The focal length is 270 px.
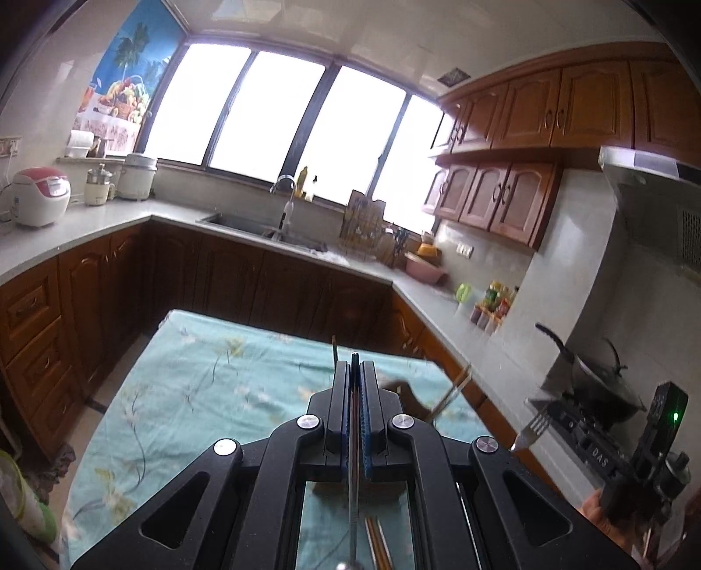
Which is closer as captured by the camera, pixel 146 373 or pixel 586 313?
pixel 146 373

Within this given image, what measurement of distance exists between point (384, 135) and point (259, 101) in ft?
3.086

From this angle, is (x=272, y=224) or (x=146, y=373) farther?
(x=272, y=224)

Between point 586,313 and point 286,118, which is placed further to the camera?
point 286,118

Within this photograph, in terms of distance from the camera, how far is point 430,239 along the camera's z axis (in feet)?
6.417

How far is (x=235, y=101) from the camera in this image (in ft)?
4.975

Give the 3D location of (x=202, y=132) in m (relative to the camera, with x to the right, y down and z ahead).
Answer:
(-1.079, -1.247, 1.552)

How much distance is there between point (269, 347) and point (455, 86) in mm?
1882

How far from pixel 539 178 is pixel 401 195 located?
0.997 meters

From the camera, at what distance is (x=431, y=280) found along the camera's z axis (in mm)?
1735

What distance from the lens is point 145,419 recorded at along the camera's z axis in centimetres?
28.6

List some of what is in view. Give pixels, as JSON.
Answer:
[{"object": "thin metal utensil", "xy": [353, 504]}]

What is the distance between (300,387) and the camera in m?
0.506

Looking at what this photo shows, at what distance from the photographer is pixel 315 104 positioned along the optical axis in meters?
1.575

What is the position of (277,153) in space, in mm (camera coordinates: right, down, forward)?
(-496, -1024, 1677)

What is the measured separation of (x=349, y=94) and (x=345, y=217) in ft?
3.070

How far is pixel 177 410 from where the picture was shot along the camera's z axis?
334 mm

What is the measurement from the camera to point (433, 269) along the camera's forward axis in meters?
1.712
